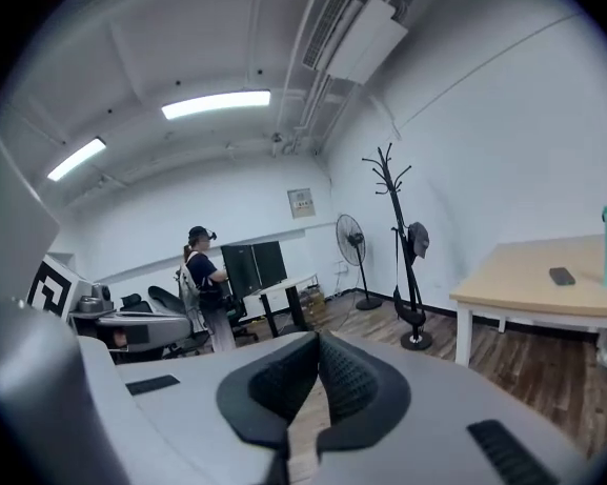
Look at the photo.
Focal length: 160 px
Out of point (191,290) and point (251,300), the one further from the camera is point (251,300).
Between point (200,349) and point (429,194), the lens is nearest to point (429,194).
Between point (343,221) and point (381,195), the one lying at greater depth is point (343,221).
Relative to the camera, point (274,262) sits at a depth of 195 centimetres.
